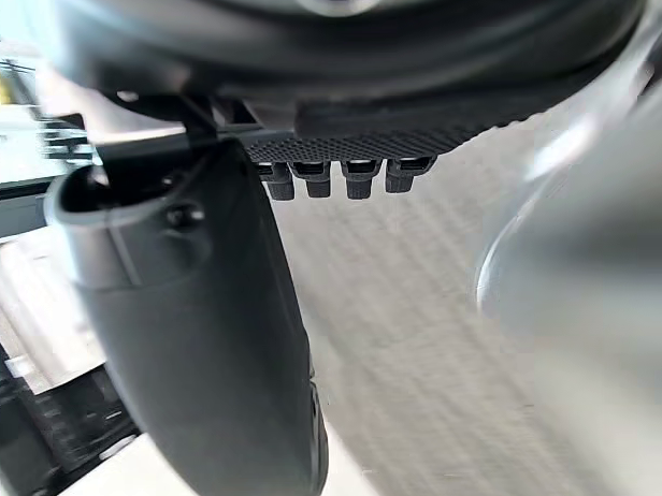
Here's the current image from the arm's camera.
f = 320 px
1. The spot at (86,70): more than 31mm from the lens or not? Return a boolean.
True
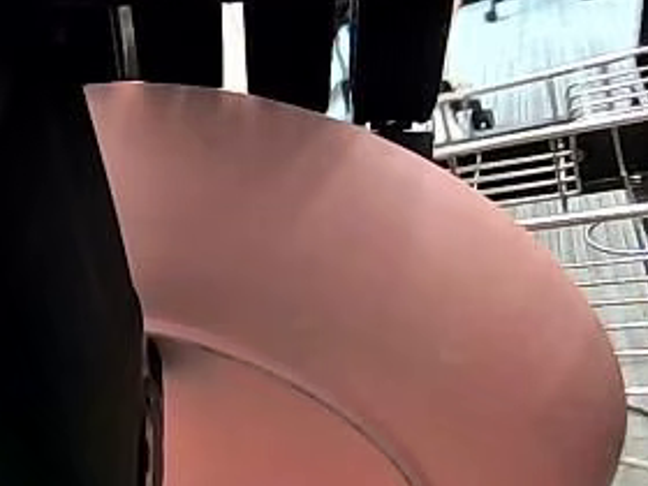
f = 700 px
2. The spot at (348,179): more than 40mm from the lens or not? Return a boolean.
True
